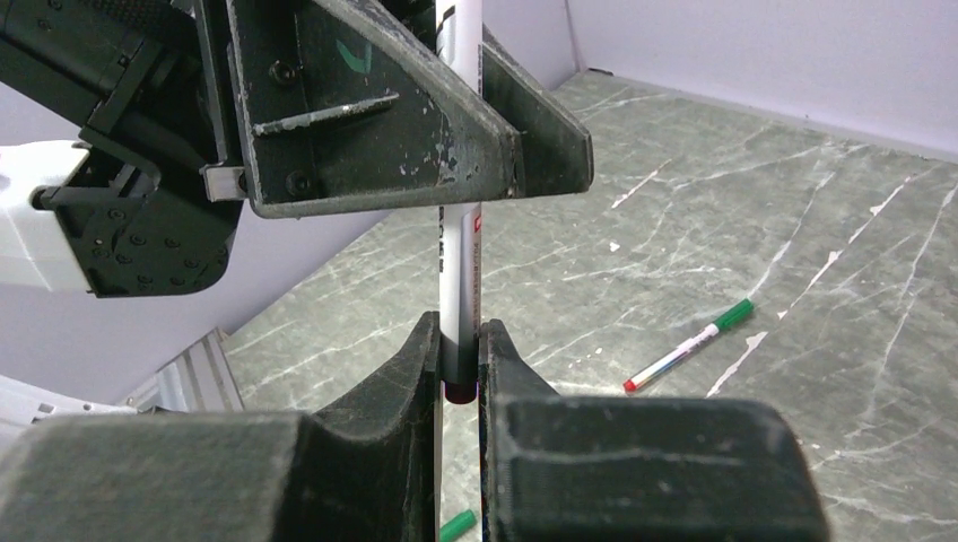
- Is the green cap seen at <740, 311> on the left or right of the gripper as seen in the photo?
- Should be right.
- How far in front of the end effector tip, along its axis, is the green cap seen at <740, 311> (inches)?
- About 6.8 in along the axis.
